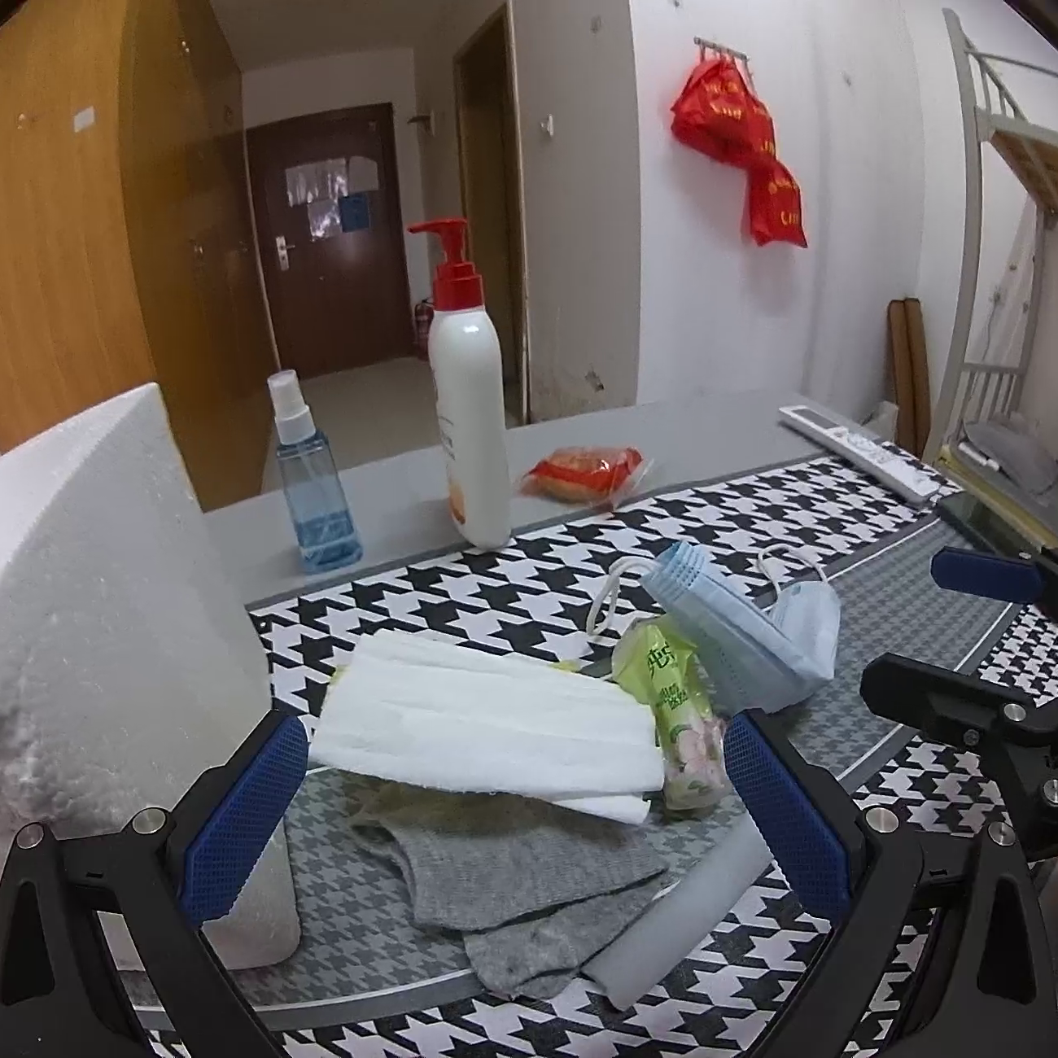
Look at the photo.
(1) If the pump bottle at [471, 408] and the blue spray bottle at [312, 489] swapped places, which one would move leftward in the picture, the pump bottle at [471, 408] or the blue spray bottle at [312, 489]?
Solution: the pump bottle
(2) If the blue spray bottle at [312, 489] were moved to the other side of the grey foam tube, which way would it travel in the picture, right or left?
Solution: right
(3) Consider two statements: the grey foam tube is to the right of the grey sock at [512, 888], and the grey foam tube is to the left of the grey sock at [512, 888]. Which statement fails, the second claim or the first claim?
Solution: the second claim
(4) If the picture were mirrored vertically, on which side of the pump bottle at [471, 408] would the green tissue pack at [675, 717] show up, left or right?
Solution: right
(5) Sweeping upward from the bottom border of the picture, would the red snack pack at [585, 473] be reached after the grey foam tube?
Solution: yes
